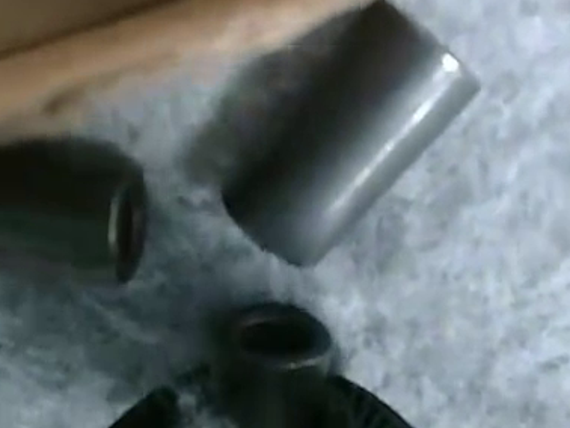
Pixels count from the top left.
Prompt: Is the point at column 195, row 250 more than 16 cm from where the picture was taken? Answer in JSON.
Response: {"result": false}

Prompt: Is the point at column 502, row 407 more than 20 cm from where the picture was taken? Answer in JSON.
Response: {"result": false}

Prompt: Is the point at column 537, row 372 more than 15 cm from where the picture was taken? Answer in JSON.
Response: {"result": false}

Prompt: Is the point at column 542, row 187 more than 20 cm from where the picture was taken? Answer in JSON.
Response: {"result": false}

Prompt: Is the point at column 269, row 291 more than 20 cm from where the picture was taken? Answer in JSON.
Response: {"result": false}

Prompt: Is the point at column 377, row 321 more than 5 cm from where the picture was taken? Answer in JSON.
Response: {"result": true}

